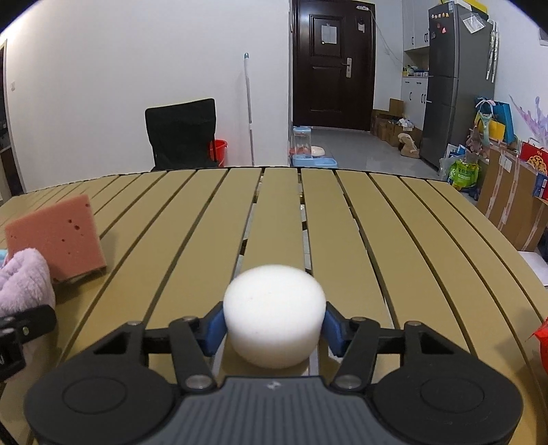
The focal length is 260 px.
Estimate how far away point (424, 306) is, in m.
0.171
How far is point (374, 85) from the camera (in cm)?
298.7
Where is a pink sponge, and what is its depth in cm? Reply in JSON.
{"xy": [58, 236], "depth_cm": 16.1}
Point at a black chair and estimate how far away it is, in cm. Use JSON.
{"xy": [182, 130], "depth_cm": 102.6}
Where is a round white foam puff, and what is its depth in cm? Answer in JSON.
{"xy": [274, 308], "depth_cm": 11.3}
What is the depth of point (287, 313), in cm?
11.2
